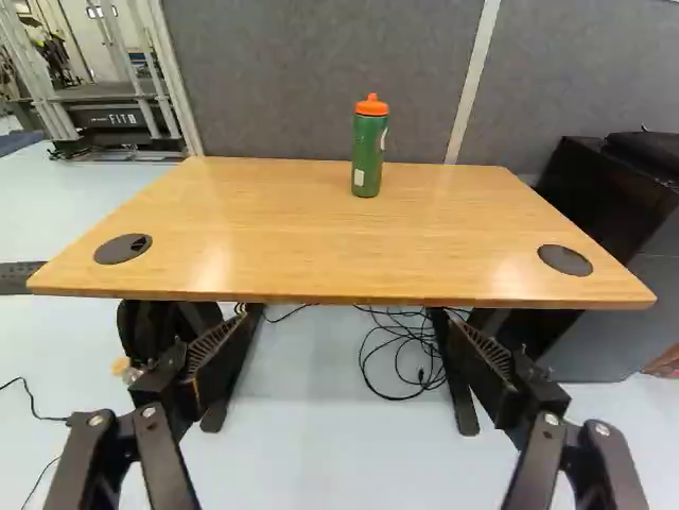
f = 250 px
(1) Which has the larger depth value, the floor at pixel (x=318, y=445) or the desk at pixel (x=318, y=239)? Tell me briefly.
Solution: The floor is farther.
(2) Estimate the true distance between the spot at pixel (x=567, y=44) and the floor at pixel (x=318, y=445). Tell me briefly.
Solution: Looks like 52.0 inches.
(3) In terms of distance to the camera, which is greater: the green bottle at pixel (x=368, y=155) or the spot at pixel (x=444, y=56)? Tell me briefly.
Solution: The more distant is the spot at pixel (x=444, y=56).
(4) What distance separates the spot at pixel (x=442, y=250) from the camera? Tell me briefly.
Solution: Around 18.8 inches.
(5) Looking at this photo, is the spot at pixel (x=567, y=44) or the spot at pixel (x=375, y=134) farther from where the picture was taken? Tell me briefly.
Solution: I think the spot at pixel (x=567, y=44).
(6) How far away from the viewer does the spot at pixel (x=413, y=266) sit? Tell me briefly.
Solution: I'd estimate 17.4 inches.
